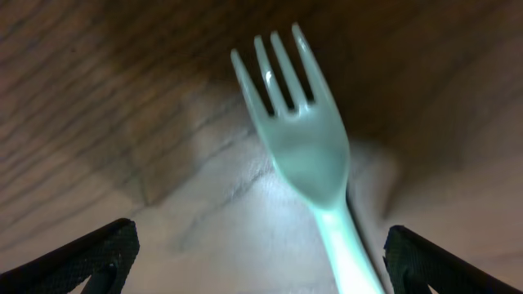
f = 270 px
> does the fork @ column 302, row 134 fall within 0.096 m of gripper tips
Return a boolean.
True
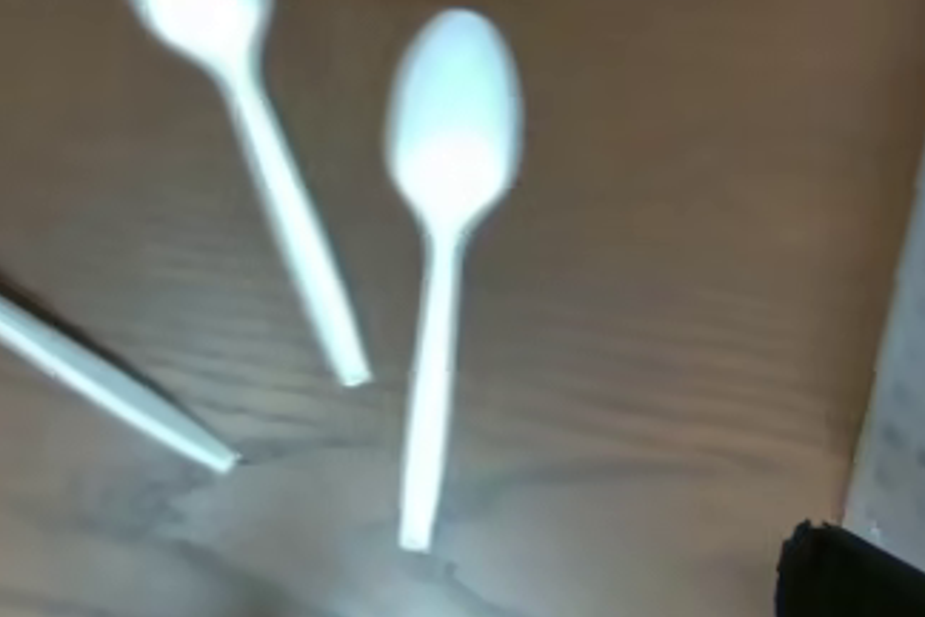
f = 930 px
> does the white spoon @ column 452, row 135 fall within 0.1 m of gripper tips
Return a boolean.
False
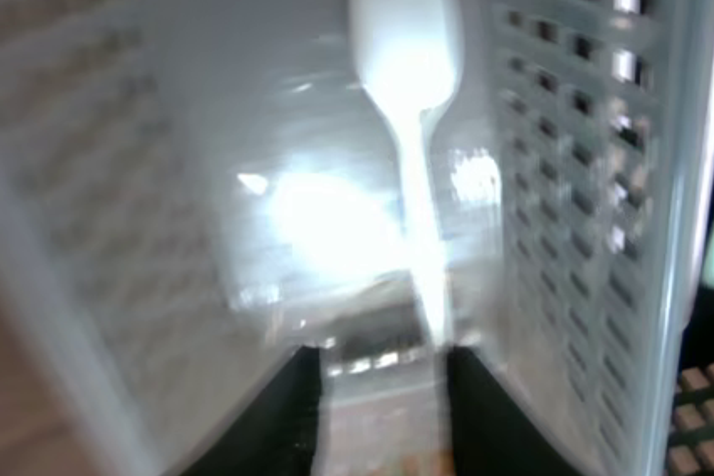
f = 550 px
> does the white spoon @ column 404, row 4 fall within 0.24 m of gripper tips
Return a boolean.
True
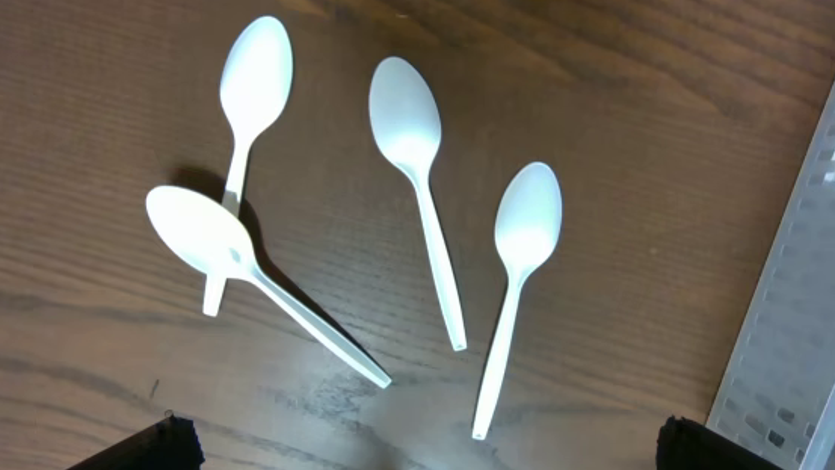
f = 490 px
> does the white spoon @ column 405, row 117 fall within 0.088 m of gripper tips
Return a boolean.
False
